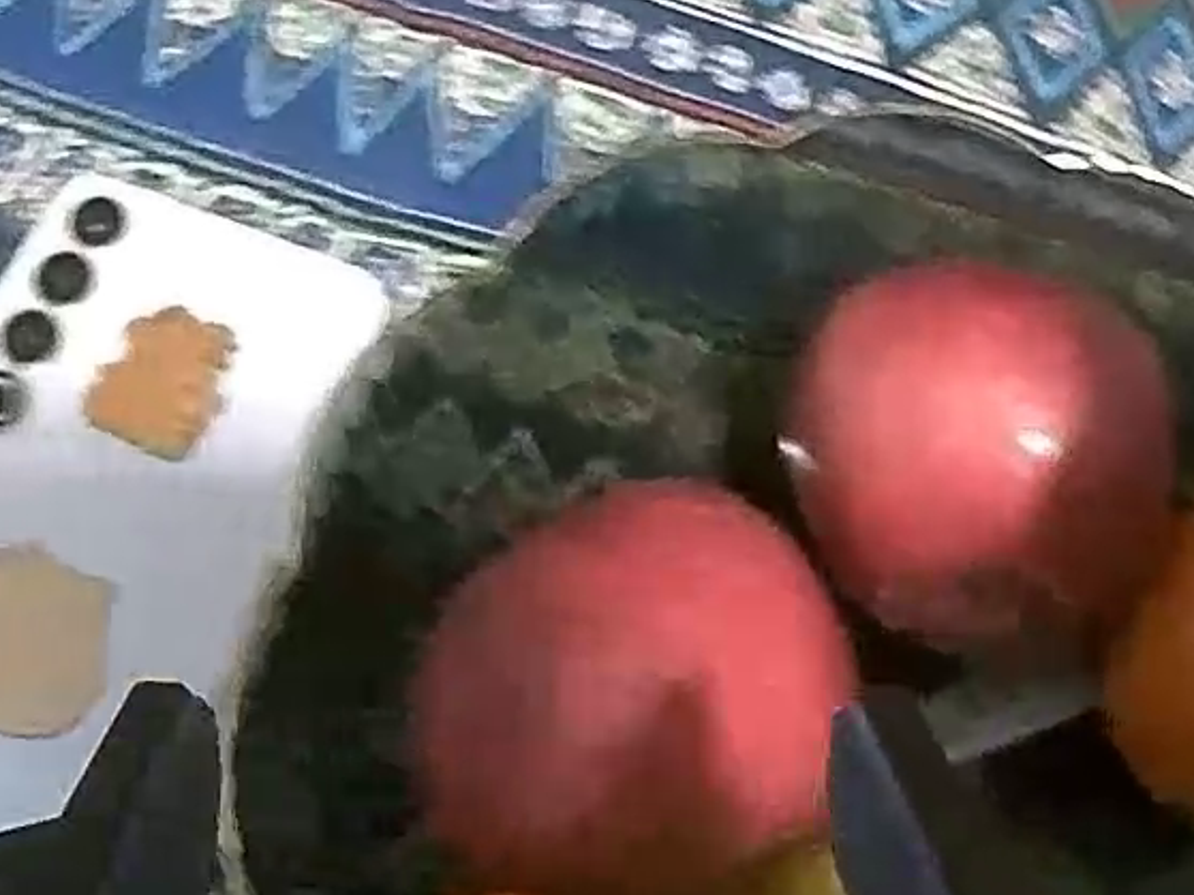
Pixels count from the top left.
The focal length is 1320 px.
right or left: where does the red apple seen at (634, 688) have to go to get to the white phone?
left
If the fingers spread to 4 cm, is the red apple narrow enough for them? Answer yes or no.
no
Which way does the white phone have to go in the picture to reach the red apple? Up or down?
down
